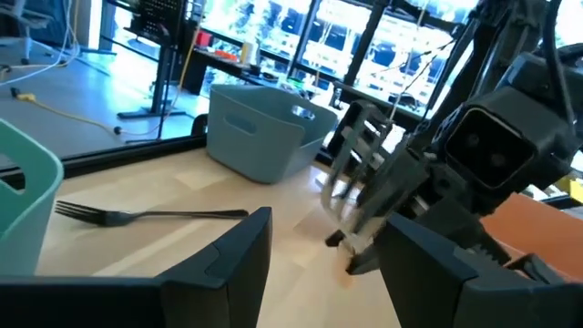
Is the dark fork on the gripper's right or left side?
A) left
B) right
A
How much more must the gripper move forward for its fingers to be level with the dark fork?
A) 16.9 cm
B) 31.4 cm
A
